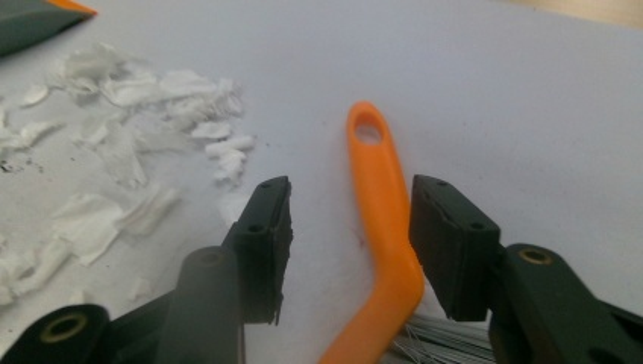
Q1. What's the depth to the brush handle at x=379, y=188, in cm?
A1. 16.4 cm

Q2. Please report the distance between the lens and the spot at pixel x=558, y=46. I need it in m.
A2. 0.226 m

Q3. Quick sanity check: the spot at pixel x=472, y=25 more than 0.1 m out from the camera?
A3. Yes

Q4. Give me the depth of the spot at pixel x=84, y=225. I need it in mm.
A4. 163 mm

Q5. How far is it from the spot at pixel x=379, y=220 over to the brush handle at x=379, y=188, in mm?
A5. 18 mm

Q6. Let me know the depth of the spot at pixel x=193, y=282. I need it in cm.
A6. 6.3 cm

